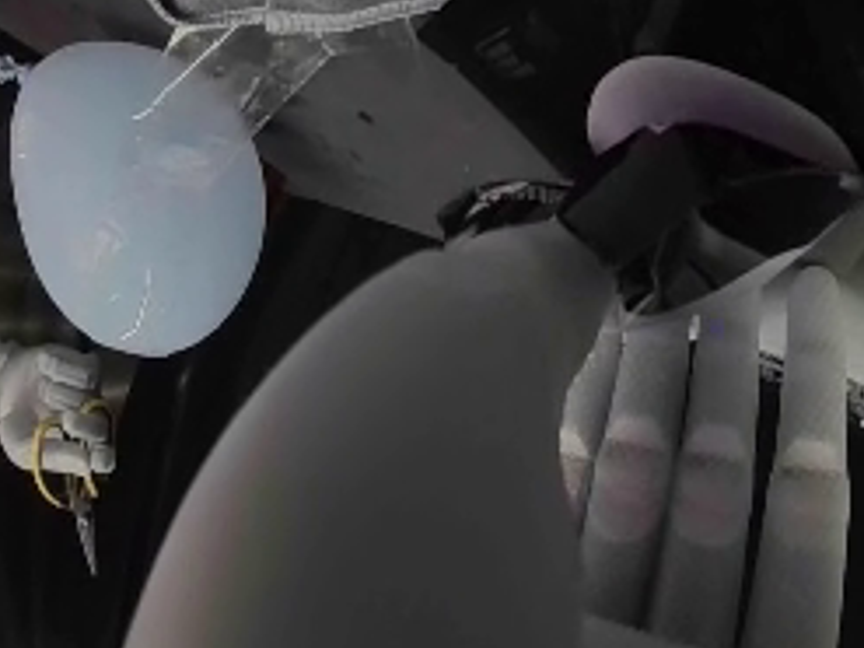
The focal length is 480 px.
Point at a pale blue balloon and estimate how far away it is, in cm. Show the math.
Location: (141, 194)
Edges: (138, 47), (138, 352)
Size in pixels = 352 - 47 = 305 px
Physical size ~ 16.6 cm
Distance from the camera = focal length * physical size / size in pixels = 480 * 16.6 / 305 = 26.1 cm
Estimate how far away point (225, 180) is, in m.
0.276
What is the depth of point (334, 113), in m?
0.267
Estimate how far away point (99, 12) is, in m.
0.254
